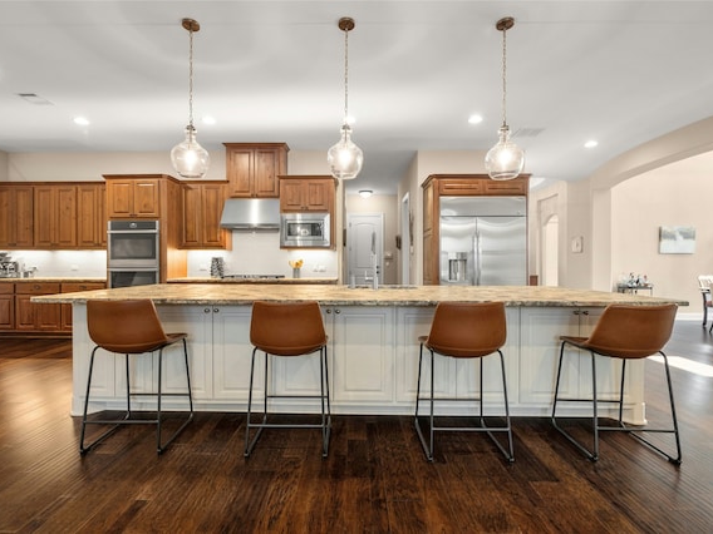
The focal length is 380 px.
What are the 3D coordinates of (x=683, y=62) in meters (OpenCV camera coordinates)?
(2.94, -1.85, 3.50)

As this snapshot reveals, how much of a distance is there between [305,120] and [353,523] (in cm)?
429

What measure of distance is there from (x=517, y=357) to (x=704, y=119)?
473 cm

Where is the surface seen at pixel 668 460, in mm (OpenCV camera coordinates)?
(1806, 1125, 2247)

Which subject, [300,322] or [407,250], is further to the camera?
[407,250]

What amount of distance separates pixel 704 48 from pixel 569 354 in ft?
9.58

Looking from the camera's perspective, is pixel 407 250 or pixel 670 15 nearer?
pixel 670 15

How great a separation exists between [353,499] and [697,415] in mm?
2794

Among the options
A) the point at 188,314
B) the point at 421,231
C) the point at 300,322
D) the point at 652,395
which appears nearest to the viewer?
the point at 300,322

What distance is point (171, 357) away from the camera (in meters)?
2.76

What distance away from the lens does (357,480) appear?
2000 millimetres

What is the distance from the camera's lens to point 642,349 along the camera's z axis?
2245 millimetres

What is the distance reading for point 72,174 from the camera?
237 inches

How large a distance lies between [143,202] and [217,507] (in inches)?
187

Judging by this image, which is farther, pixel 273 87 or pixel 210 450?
pixel 273 87

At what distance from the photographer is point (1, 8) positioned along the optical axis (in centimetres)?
263

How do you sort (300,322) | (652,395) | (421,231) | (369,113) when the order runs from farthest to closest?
(421,231) > (369,113) > (652,395) > (300,322)

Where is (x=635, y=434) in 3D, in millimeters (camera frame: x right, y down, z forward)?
(1864, 1120, 2584)

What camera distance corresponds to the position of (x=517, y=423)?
8.99 ft

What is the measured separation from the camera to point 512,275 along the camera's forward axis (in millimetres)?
5560

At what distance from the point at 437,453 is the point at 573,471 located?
0.73 meters

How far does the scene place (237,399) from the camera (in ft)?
9.06

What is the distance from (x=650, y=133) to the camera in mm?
5409
